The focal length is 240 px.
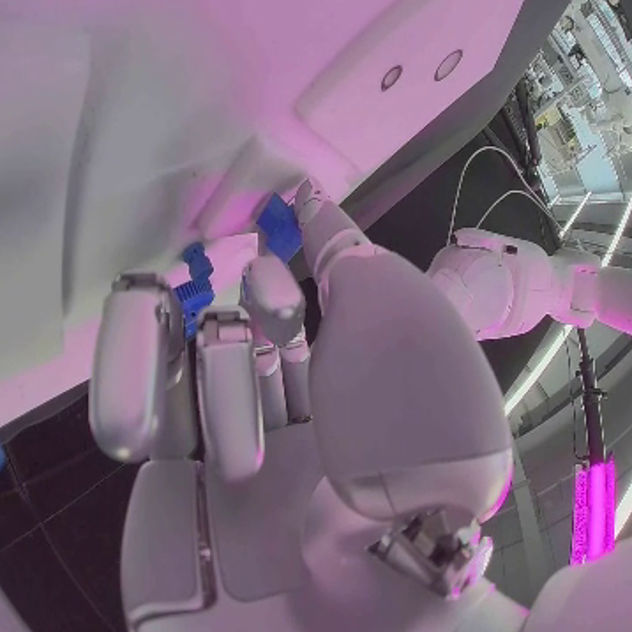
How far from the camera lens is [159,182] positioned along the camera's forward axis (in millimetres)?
68

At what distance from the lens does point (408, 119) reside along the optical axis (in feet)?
0.442

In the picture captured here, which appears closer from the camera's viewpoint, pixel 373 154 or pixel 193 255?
pixel 193 255

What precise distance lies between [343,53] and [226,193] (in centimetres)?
6.7

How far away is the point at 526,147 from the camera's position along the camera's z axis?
0.427m

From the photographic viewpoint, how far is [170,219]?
89 mm

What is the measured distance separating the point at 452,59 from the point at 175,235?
16.9cm

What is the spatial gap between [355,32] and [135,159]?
0.083 m

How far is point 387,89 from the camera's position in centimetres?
8.9

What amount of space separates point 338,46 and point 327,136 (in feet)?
0.124

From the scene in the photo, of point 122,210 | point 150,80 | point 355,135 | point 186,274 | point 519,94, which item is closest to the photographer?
point 150,80

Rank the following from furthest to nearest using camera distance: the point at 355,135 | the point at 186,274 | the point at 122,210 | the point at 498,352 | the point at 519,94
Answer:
the point at 498,352 → the point at 519,94 → the point at 186,274 → the point at 355,135 → the point at 122,210

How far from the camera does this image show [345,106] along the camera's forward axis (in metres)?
0.086

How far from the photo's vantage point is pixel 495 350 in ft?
3.344

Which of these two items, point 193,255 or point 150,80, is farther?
point 193,255

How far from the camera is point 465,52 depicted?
8.6 cm

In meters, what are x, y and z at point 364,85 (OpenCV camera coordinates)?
(0.020, -0.077, 0.079)

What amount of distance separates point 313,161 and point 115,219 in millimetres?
103

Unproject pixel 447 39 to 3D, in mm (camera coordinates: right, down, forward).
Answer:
(63, -105, 71)

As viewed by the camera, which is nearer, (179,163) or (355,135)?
(179,163)

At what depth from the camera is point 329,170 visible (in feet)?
0.482

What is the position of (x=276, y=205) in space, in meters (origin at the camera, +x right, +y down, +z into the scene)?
(-0.021, -0.046, 0.118)

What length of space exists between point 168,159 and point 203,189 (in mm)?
26
